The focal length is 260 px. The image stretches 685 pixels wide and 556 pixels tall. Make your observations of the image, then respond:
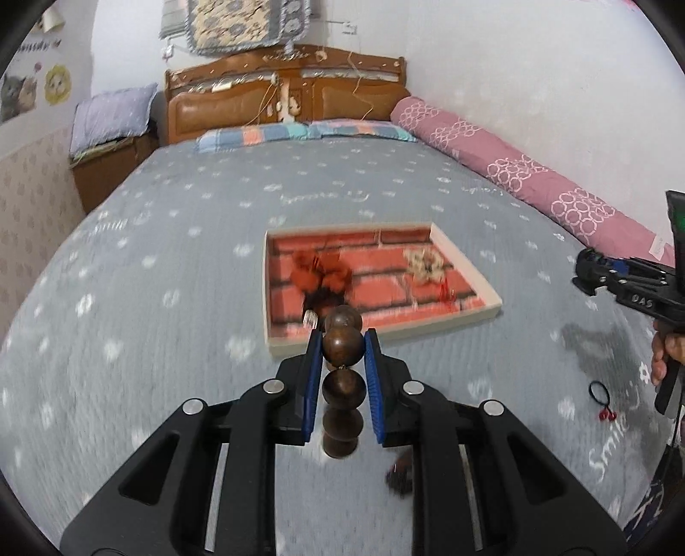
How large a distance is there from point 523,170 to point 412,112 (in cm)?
92.6

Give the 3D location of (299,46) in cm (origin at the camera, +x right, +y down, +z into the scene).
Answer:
(-30.1, -158.3, 133.2)

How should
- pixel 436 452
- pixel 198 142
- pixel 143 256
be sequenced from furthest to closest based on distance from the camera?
pixel 198 142 > pixel 143 256 > pixel 436 452

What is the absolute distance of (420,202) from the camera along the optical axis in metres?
0.682

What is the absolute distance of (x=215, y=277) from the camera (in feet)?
1.304

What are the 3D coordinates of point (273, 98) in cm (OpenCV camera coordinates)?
(-45.9, -116.0, 144.2)

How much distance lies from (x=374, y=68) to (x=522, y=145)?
128.8 cm

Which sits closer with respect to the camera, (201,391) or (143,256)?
(201,391)

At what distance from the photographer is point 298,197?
662 mm

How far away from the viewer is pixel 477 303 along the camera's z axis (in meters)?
0.382

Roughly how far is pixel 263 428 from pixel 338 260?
0.332m

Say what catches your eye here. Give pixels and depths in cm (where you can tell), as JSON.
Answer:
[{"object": "brick-patterned tray", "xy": [463, 278], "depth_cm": 43.1}, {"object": "brown wooden bead bracelet", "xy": [343, 347]}, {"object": "grey bedspread", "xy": [171, 257], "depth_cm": 43.2}]

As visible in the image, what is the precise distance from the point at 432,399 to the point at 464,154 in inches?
51.26

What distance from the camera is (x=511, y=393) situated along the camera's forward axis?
25.8 centimetres

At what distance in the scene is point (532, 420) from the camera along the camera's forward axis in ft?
0.731

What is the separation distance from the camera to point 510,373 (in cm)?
28.1

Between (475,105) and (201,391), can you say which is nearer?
(201,391)

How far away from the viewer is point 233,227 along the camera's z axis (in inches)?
20.79
